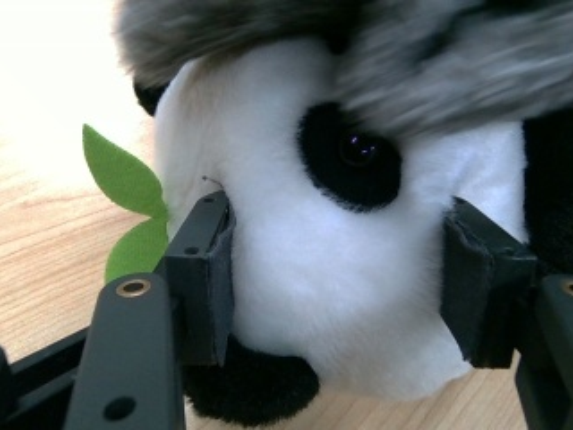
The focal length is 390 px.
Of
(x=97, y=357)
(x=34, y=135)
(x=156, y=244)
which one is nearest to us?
(x=97, y=357)

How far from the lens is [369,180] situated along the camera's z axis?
8.3 cm

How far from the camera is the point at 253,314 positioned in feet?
0.273

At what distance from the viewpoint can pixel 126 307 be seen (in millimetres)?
63

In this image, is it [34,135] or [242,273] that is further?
[34,135]

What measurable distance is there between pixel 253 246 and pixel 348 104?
0.116ft

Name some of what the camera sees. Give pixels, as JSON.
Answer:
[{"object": "green leaf", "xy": [126, 174]}]

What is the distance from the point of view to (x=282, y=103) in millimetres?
88

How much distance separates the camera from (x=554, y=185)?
8.9 cm

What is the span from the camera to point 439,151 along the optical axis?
0.261 feet

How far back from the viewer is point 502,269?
64 mm

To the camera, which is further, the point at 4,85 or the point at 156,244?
the point at 4,85

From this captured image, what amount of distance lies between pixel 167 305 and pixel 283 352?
3.2 cm

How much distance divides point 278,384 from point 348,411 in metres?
0.069

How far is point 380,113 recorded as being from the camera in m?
0.078

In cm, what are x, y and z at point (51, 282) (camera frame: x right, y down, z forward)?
(-8.8, 2.5, 14.5)

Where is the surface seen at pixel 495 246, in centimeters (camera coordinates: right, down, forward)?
(3.7, 0.6, 6.8)

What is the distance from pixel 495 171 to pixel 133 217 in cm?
14.1
